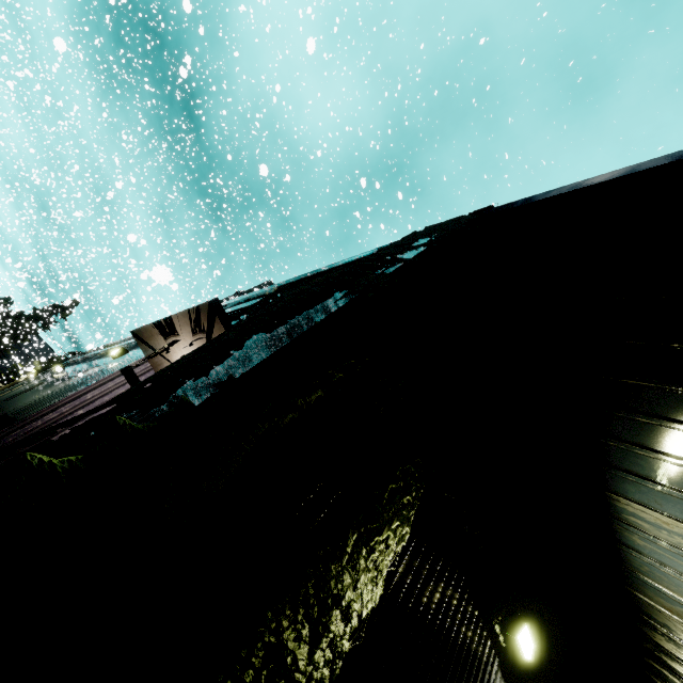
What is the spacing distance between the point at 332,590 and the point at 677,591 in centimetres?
538

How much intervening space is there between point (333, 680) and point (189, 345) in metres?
3.54

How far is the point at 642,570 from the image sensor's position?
4707 mm

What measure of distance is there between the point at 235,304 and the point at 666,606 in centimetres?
922

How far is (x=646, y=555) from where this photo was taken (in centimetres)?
454

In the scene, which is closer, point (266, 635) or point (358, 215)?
point (266, 635)

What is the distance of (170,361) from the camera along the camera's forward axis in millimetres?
5449

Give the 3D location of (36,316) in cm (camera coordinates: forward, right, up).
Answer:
(5338, -4762, 392)

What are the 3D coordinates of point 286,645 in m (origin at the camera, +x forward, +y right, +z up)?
(1.68, -0.27, -1.50)

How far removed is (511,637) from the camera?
3988 millimetres

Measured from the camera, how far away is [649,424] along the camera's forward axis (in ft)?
12.0

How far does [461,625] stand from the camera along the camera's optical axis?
10.8ft

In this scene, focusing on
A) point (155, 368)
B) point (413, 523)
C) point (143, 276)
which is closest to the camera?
point (413, 523)

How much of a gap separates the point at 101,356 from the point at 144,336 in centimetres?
1081

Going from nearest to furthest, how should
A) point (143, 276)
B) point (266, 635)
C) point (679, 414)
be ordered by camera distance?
point (266, 635), point (679, 414), point (143, 276)

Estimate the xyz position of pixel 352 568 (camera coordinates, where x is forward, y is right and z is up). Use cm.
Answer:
(203, 7, -135)

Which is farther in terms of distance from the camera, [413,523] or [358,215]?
[358,215]

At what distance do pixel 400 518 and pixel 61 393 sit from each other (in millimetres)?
6425

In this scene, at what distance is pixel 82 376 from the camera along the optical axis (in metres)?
7.48

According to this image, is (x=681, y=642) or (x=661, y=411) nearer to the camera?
(x=661, y=411)

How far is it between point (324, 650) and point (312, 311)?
2026 mm

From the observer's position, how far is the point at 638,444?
12.7 feet

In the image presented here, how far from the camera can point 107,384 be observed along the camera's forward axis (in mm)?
5605
